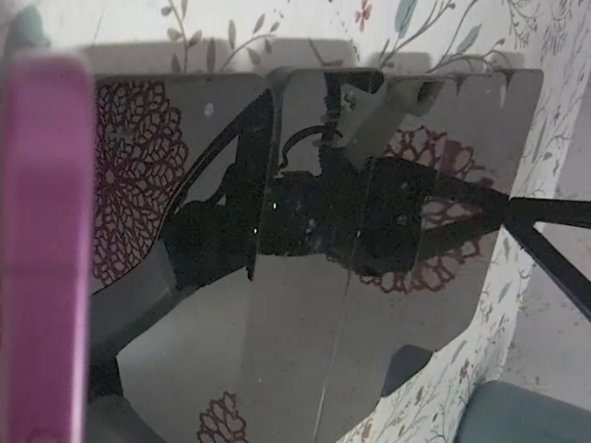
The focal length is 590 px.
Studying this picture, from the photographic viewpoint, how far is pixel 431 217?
31.6 centimetres

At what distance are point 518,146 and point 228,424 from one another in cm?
27.4

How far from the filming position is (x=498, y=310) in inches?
21.93

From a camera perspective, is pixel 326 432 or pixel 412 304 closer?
pixel 326 432

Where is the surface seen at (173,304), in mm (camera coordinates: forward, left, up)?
(149, 30, -20)

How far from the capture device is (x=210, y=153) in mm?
149

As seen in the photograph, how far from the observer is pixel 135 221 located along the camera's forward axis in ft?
0.423

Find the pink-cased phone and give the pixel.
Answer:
(45, 296)

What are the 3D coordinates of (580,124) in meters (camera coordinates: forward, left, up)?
(0.666, -0.223, 0.076)

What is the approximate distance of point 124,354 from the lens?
135 millimetres

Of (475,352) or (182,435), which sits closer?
(182,435)

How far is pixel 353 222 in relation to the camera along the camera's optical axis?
238 mm

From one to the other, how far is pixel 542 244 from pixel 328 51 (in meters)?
0.250

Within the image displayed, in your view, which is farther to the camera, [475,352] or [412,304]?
[475,352]

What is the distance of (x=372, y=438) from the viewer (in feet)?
1.190

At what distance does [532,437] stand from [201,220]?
0.448 m

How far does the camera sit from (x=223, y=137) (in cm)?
15.2

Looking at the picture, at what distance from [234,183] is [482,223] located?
0.833 ft
